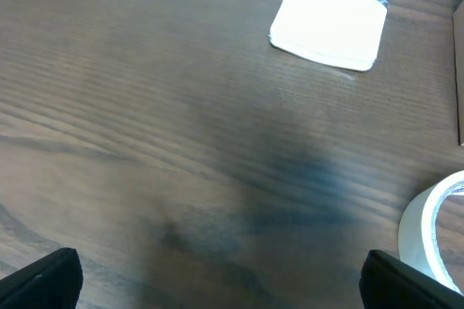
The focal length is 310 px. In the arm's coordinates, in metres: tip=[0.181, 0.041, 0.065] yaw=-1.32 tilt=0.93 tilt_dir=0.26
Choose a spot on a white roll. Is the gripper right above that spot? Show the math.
White roll: at (459, 223)
Going straight down, the gripper lands at: (217, 287)
Offset right in the image ≈ 0.142 m
Offset up in the image ≈ 0.035 m
Image right, in the arm's axes = (cos(yaw), sin(yaw)) = (cos(-1.32), sin(-1.32)) = (0.248, -0.969)
Image up, in the arm's axes = (-sin(yaw), cos(yaw)) = (0.969, 0.248)
Move = offset right × image right + offset up × image up = 0.142 × (0.248, -0.969) + 0.035 × (0.969, 0.248) = (0.069, -0.129) m
New position = tip + move = (0.181, 0.041) + (0.069, -0.129) = (0.250, -0.088) m
Length of the move = √(0.069² + (-0.129)²) = 0.146 m
Lined up (within 0.02 m)? 0.146 ≥ 0.02, so no
